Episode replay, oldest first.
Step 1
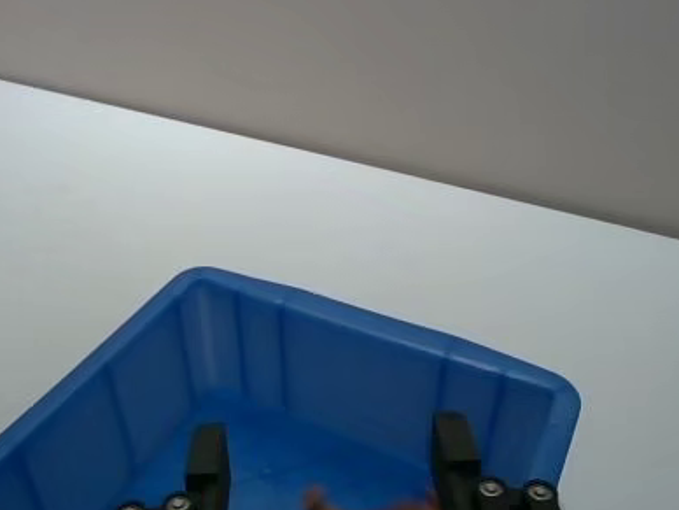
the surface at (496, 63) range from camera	46.5 cm.
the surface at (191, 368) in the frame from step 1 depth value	32.2 cm.
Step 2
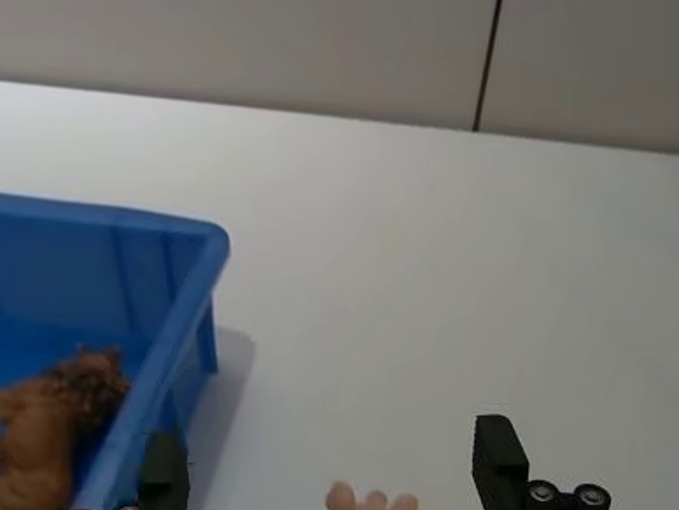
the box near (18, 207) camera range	30.0 cm.
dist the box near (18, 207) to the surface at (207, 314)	9.9 cm.
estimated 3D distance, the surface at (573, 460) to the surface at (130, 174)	31.7 cm.
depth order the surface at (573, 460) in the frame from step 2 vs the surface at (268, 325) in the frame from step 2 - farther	The surface at (268, 325) in the frame from step 2.
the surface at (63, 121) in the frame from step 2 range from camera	49.9 cm.
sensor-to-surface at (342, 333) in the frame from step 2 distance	35.1 cm.
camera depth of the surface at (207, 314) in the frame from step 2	28.9 cm.
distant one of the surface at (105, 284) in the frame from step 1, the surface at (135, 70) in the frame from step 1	The surface at (135, 70) in the frame from step 1.
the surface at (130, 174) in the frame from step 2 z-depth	45.2 cm.
